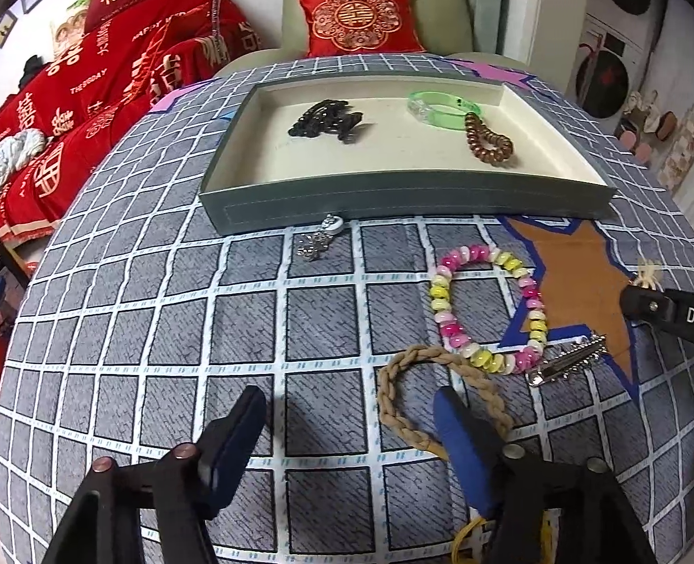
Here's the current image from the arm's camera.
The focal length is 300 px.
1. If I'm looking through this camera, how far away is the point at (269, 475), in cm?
10.4 cm
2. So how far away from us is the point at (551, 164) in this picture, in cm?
22.7 cm
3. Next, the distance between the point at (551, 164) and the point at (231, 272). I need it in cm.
28.7 cm
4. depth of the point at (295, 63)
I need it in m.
0.451 m
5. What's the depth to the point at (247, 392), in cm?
10.4 cm
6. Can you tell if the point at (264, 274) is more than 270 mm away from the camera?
no
